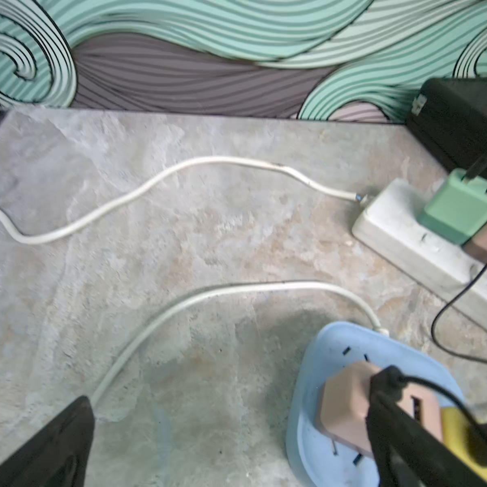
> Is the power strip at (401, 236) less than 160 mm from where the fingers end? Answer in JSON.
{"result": false}
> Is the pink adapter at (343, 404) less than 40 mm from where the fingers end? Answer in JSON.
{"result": false}
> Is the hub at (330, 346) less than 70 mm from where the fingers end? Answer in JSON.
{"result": false}
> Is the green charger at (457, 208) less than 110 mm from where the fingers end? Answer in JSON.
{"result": false}
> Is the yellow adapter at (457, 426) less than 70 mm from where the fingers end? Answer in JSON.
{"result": false}
